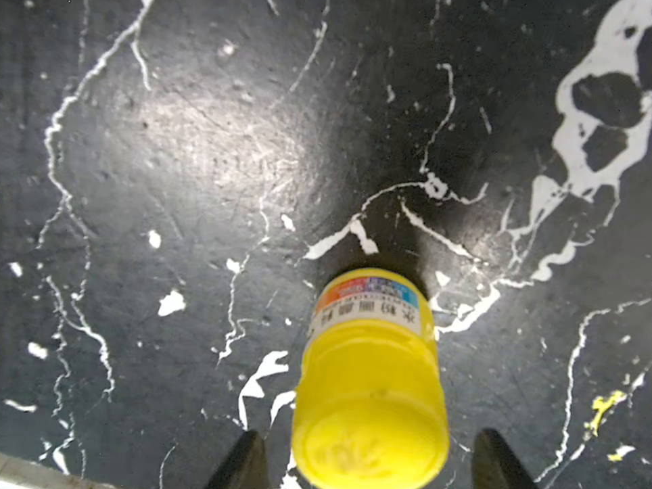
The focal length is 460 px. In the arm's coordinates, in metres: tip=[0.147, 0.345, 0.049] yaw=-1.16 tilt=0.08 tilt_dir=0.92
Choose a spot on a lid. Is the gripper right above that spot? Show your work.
Lid: pixel (370, 448)
Where the gripper would land: (375, 453)
Gap right in the image: about -0.001 m
Gap up in the image: about 0.005 m
Image right, in the arm's axes = (cos(yaw), sin(yaw)) = (cos(-1.16), sin(-1.16)) = (0.399, -0.917)
Image up, in the arm's axes = (-sin(yaw), cos(yaw)) = (0.917, 0.399)
Move = gap right * image right + gap up * image up = -0.001 * (0.399, -0.917) + 0.005 * (0.917, 0.399) = (0.004, 0.003) m
Goal = tip + move = (0.147, 0.345) + (0.004, 0.003) = (0.151, 0.348) m
Distance to move = sqrt(0.004^2 + 0.003^2) = 0.005 m
Lined up (within 0.02 m)? 0.005 < 0.02, so yes
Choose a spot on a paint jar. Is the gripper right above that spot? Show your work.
Paint jar: pixel (370, 327)
Where the gripper would land: (375, 453)
Gap right in the image: about -0.003 m
Gap up in the image: about 0.019 m
Image right, in the arm's axes = (cos(yaw), sin(yaw)) = (cos(-1.16), sin(-1.16)) = (0.399, -0.917)
Image up, in the arm's axes = (-sin(yaw), cos(yaw)) = (0.917, 0.399)
Move = gap right * image right + gap up * image up = -0.003 * (0.399, -0.917) + 0.019 * (0.917, 0.399) = (0.016, 0.010) m
Goal = tip + move = (0.147, 0.345) + (0.016, 0.010) = (0.163, 0.355) m
Distance to move = sqrt(0.016^2 + 0.010^2) = 0.019 m
Lined up (within 0.02 m)? 0.019 < 0.02, so yes
